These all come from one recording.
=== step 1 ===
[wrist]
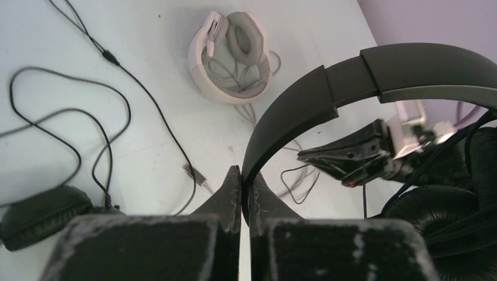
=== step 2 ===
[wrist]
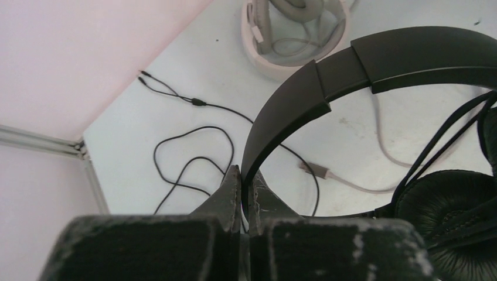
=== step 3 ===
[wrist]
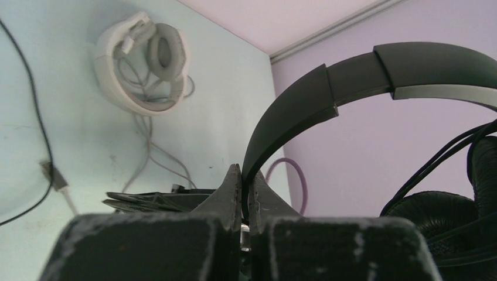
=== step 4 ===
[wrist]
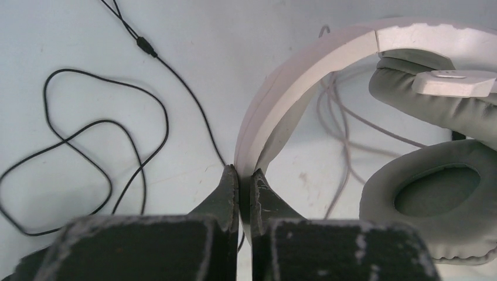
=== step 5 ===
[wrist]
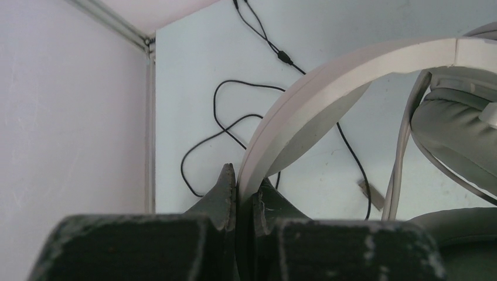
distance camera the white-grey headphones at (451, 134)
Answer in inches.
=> Somewhere near 4.7 inches.
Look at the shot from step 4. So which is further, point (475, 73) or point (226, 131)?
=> I'd go with point (226, 131).
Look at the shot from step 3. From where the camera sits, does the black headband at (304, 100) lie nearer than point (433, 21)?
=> Yes
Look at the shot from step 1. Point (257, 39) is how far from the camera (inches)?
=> Roughly 20.6 inches.
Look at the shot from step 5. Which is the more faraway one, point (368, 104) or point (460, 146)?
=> My answer is point (368, 104).
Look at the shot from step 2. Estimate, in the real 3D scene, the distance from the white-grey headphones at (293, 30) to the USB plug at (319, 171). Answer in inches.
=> They're about 11.1 inches apart.
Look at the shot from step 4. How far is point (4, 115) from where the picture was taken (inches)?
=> 14.0 inches.
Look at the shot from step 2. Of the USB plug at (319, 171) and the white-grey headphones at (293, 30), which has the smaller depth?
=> The USB plug, I think.
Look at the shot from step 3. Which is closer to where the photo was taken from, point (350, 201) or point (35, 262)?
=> point (35, 262)
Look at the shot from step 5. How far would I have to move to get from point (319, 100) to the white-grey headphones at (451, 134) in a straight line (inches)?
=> Roughly 3.1 inches in a straight line.
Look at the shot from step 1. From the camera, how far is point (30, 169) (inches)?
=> Close to 15.4 inches.
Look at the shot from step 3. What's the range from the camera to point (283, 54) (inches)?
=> Around 39.5 inches.
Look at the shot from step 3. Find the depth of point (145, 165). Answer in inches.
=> Roughly 19.8 inches.
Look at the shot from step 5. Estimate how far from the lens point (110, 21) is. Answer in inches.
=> Close to 23.0 inches.
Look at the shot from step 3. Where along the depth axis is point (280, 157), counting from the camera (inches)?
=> 35.9 inches from the camera.
